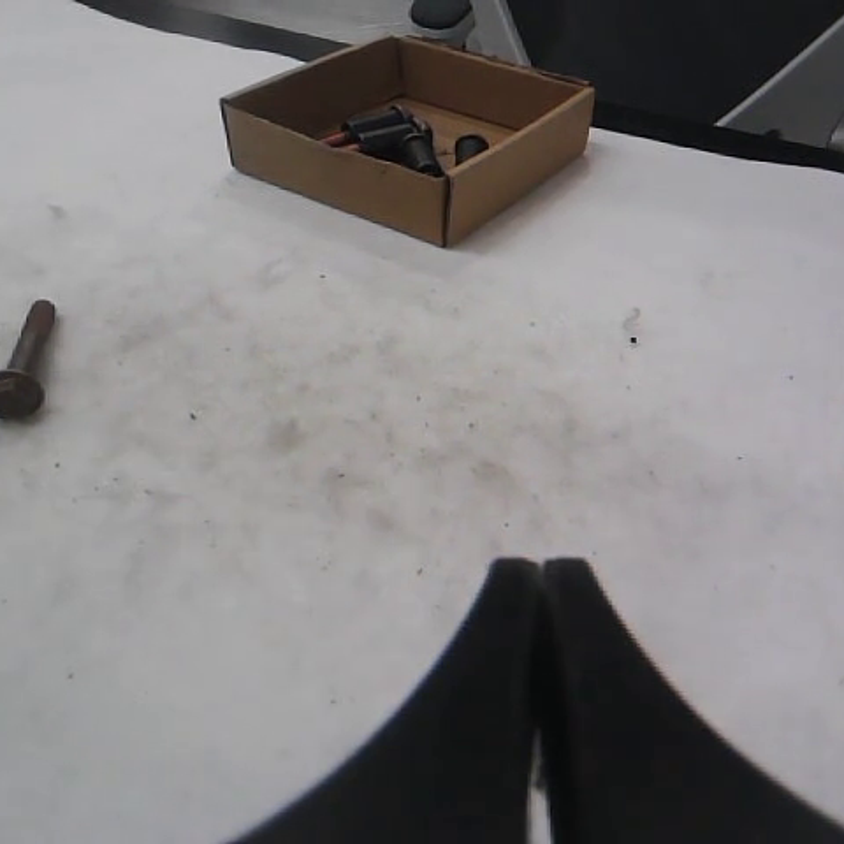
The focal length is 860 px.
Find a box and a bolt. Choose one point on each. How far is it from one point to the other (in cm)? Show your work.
Box: pixel (507, 166), depth ≈ 46.3 cm
Bolt: pixel (20, 356), depth ≈ 33.9 cm
Difference in the image plane ≈ 21.2 cm
Depth difference = 46.3 − 33.9 = 12.4 cm
Total distance = √(difference in the image plane² + depth difference²) = √(21.2² + 12.4²) = 24.6 cm
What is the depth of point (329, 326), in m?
0.385
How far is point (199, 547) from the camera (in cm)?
28.5
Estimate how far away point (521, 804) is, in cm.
6.5
